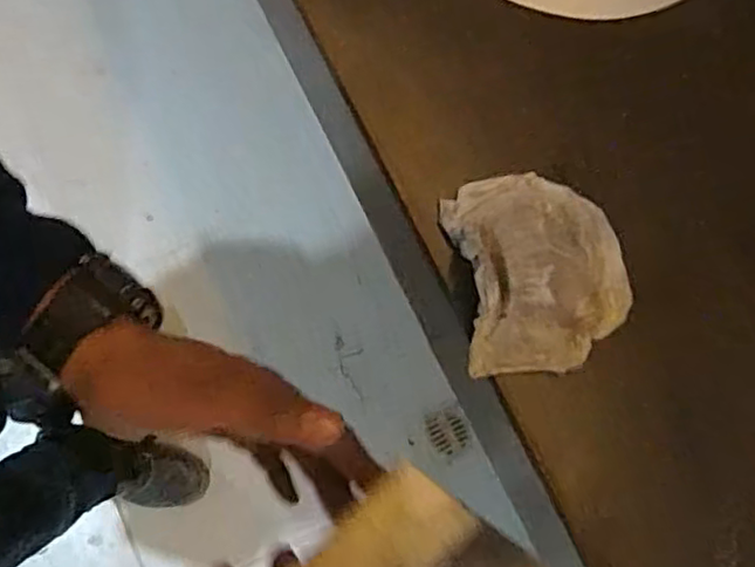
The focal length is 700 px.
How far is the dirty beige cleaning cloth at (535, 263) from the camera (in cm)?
53.3
